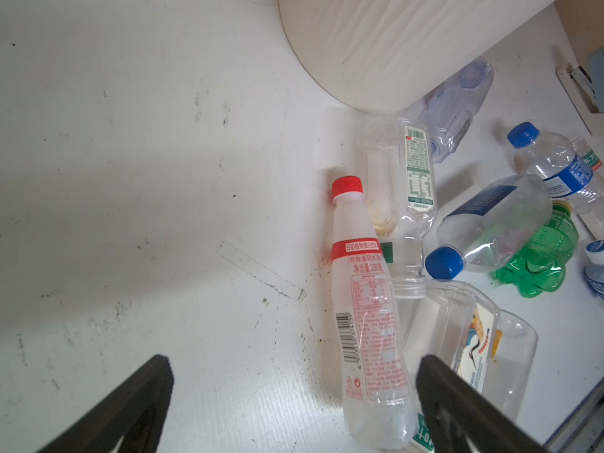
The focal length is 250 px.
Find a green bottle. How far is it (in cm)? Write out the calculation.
Position in the image: (534, 271)
Edge pixels: (518, 288), (574, 224)
Apparent size = √((574 − 518)² + (288 − 224)²) = 85 px
True size ≈ 10.4 cm
Distance = focal length × true size / apparent size = 250 × 10.4 / 85 = 30.6 cm
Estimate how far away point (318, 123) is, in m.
0.275
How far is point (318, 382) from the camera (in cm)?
22.5
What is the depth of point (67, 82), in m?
0.198
